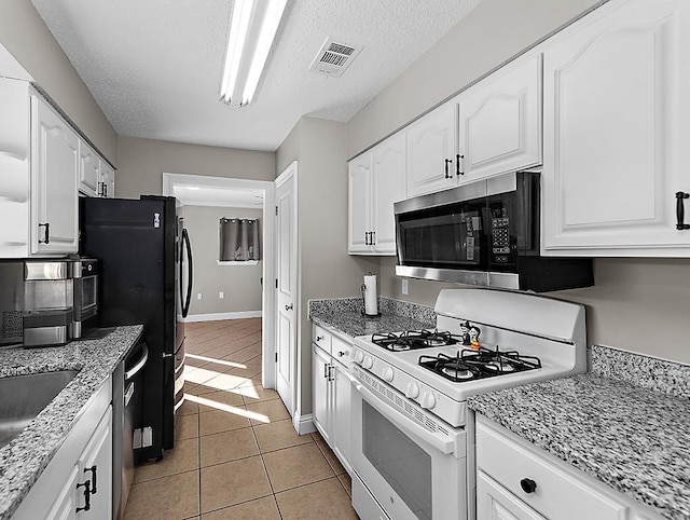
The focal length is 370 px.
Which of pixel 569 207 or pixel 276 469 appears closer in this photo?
pixel 569 207

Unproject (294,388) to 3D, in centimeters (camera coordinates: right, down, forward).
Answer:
(-41, 104, 299)

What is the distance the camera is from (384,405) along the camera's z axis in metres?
1.59

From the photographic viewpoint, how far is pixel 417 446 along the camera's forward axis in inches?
55.6

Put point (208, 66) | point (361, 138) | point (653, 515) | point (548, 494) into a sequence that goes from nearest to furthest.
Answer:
1. point (653, 515)
2. point (548, 494)
3. point (208, 66)
4. point (361, 138)

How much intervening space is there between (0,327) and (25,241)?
1.60 ft

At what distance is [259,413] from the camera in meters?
3.19

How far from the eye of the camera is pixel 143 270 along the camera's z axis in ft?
7.89

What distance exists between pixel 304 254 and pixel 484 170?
1.56 meters

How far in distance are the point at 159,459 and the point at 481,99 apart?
286 cm

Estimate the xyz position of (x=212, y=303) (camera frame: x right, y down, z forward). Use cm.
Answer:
(-261, 86, 731)

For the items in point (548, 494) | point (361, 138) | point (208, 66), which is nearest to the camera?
point (548, 494)

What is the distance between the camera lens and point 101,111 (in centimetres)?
277

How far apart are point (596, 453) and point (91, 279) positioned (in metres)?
2.47

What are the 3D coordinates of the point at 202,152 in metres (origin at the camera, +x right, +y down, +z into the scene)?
(-1.38, -1.04, 3.57)

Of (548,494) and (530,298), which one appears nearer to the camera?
(548,494)

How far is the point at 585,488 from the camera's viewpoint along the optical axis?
2.87 ft

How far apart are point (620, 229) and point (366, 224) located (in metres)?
1.69

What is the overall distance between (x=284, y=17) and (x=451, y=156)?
1026mm

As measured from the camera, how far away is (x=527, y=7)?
4.67ft

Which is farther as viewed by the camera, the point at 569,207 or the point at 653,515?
the point at 569,207

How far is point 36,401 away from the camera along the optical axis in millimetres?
1556

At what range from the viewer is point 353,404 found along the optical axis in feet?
6.42
